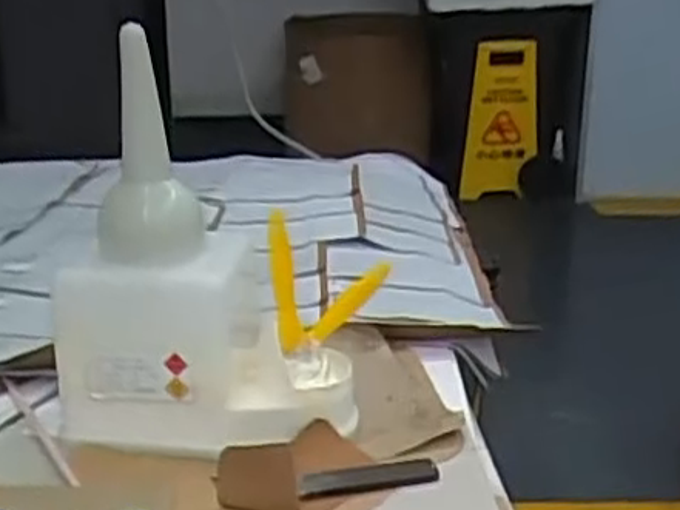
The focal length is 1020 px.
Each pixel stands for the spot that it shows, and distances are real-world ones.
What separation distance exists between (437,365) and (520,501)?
43.24 inches

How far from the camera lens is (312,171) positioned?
153.4cm

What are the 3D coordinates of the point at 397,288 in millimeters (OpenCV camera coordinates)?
(64, 38, 1144)

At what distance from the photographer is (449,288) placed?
119.7cm

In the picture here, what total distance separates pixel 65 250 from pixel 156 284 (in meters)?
0.422

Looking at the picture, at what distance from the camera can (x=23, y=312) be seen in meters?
1.024

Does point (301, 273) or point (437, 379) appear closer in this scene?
point (437, 379)

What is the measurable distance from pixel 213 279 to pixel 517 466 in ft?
4.416

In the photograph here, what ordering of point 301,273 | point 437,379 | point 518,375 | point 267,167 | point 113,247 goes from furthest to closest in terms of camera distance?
point 518,375
point 267,167
point 301,273
point 437,379
point 113,247

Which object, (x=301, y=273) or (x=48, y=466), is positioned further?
(x=301, y=273)

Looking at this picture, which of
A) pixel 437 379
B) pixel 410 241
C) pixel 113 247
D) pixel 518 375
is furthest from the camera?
pixel 518 375

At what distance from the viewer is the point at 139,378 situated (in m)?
0.823

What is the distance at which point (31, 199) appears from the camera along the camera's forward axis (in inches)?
55.02

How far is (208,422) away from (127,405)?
6.9 centimetres

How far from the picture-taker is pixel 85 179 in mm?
1463

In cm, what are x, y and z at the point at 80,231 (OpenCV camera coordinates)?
(-31.6, -2.8, 122.7)

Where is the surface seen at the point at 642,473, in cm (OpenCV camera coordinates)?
(59.5, 43.2, 204.2)

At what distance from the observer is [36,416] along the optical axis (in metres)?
0.891

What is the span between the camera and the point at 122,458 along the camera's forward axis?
32.62 inches

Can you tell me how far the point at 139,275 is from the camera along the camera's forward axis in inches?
31.46

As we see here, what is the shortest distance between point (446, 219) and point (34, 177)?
1.987 feet

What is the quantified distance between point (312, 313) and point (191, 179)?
47.2 centimetres
